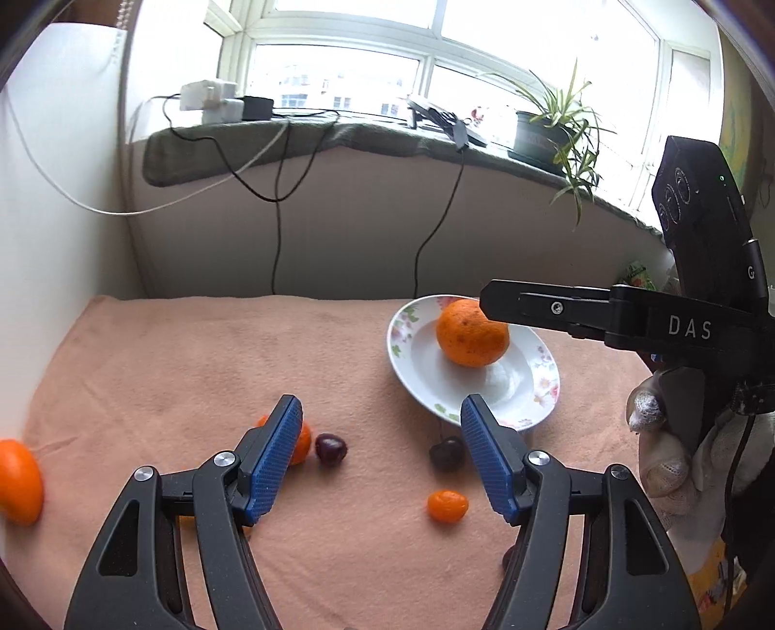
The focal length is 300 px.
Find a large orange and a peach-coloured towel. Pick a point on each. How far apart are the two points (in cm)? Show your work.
Large orange: pixel (472, 339), depth ≈ 25.2 cm
Peach-coloured towel: pixel (162, 384), depth ≈ 21.1 cm
Offset across the image ≈ 27.9 cm
Depth offset = 25.2 − 21.1 = 4.1 cm
Total distance = √(offset across the image² + depth offset²) = √(27.9² + 4.1²) = 28.2 cm
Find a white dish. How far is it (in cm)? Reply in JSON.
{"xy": [520, 385], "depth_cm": 27.2}
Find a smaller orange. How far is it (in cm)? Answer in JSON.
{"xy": [448, 506], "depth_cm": 16.5}
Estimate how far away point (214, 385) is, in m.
0.23
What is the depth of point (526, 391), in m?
0.26
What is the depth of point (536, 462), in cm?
6.9
